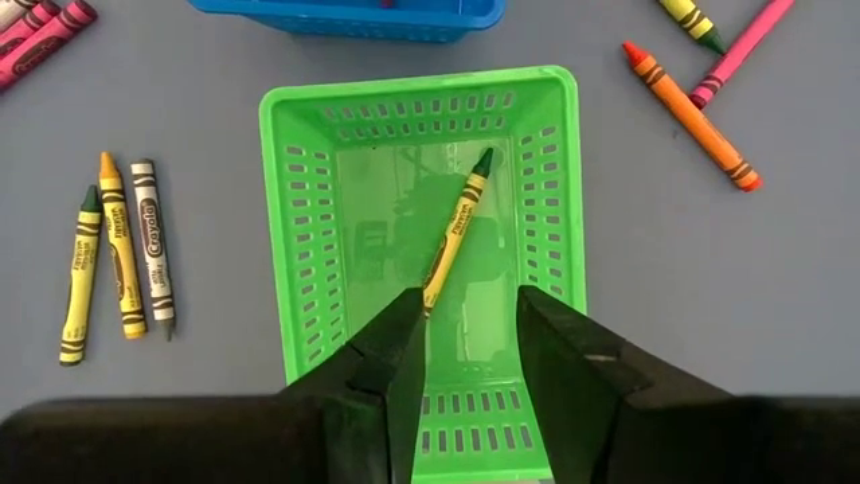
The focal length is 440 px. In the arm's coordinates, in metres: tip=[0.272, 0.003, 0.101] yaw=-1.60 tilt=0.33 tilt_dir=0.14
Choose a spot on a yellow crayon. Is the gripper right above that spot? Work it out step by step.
Yellow crayon: pixel (453, 234)
Spot straight below the gripper: (463, 271)
Offset right in the image ~ -0.005 m
Offset up in the image ~ 0.018 m
Image right, in the arm's axes = (cos(yaw), sin(yaw)) = (cos(-1.60), sin(-1.60)) = (-0.029, -1.000)
Image up, in the arm's axes = (-sin(yaw), cos(yaw)) = (1.000, -0.029)
Move = offset right * image right + offset up * image up = -0.005 * (-0.029, -1.000) + 0.018 * (1.000, -0.029) = (0.018, 0.004) m
New position = tip + move = (0.272, 0.003) + (0.018, 0.004) = (0.290, 0.007) m
Length of the move = sqrt(0.018**2 + 0.004**2) = 0.018 m
Lined up (within 0.02 m)? 0.018 < 0.02, so yes
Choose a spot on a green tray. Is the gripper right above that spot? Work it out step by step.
Green tray: pixel (289, 242)
Spot straight below the gripper: (463, 271)
Offset right in the image ~ -0.065 m
Offset up in the image ~ 0.016 m
Image right, in the arm's axes = (cos(yaw), sin(yaw)) = (cos(-1.60), sin(-1.60)) = (-0.029, -1.000)
Image up, in the arm's axes = (-sin(yaw), cos(yaw)) = (1.000, -0.029)
Move = offset right * image right + offset up * image up = -0.065 * (-0.029, -1.000) + 0.016 * (1.000, -0.029) = (0.018, 0.065) m
New position = tip + move = (0.272, 0.003) + (0.018, 0.065) = (0.290, 0.068) m
Length of the move = sqrt(0.018**2 + 0.065**2) = 0.067 m
Lined up (within 0.02 m)? 0.067 >= 0.02, so no
